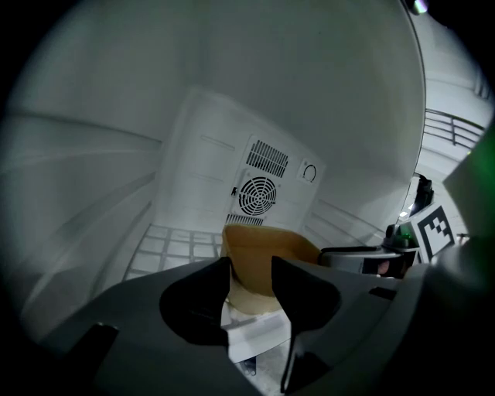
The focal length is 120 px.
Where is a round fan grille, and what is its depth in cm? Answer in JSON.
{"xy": [257, 196], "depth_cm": 21.8}
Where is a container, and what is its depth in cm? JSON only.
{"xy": [263, 248], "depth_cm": 15.3}
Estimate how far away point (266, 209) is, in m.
0.240
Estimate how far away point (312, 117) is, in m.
0.131
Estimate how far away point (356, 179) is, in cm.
20.6
